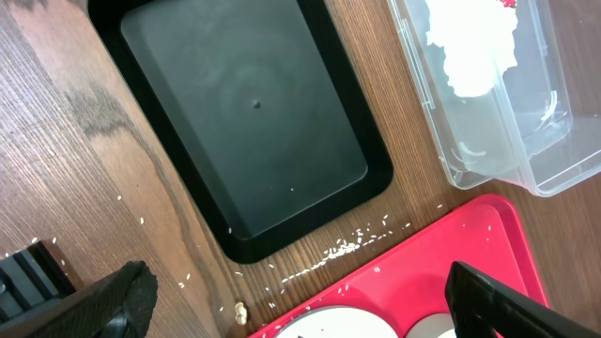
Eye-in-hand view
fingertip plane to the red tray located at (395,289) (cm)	20.0
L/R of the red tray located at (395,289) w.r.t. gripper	right
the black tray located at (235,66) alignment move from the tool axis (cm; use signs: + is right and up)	[-6.6, 3.2]
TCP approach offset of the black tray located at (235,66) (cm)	24.6
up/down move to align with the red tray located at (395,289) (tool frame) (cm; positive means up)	-22.5
